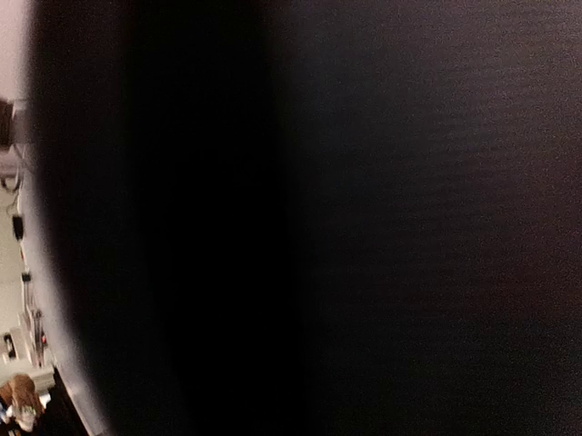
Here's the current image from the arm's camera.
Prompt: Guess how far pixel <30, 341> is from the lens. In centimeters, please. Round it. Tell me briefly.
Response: By my estimate, pixel <30, 341> is 72 centimetres from the camera.

